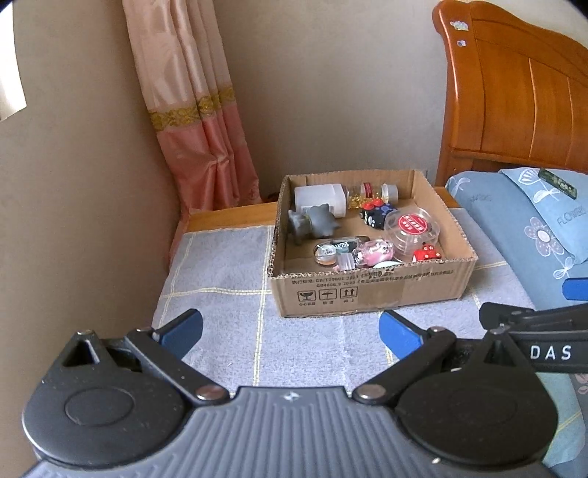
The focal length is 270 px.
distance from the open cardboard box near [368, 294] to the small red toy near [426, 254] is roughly 0.09 m
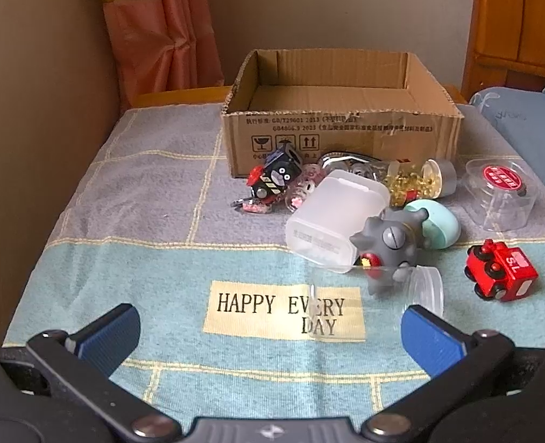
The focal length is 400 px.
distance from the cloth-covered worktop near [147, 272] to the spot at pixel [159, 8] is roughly 0.64 m
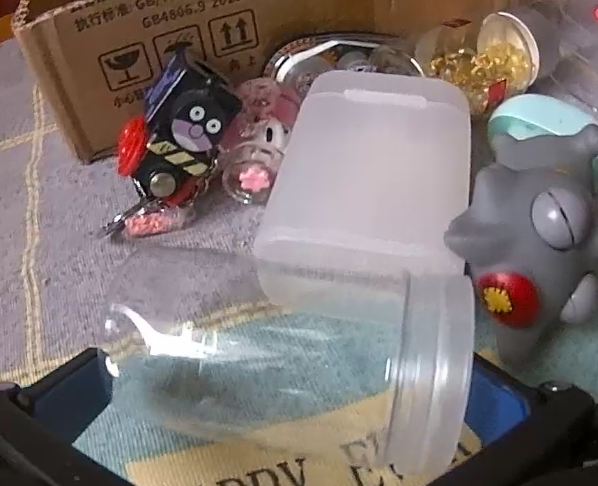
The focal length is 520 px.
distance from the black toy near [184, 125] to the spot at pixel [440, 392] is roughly 0.12 m
